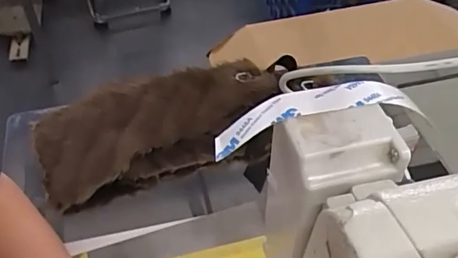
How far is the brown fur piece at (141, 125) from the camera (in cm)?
50.2
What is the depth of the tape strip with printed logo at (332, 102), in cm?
21.2
